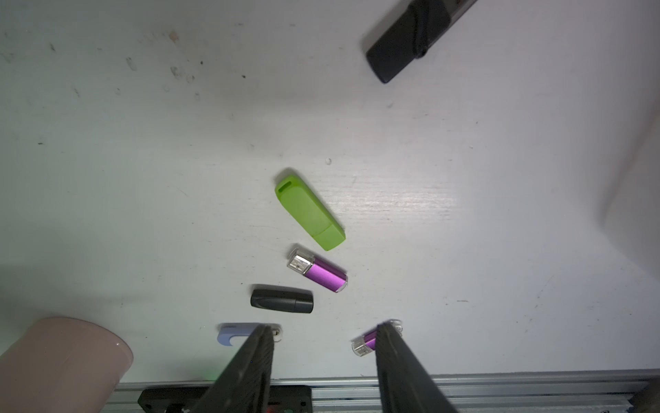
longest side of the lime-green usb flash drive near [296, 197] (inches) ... 2.3
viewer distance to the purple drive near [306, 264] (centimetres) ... 17.4
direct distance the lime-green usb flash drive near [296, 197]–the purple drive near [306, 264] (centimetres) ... 5.5
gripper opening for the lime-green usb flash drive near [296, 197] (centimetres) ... 2.0
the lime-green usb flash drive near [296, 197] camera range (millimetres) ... 145
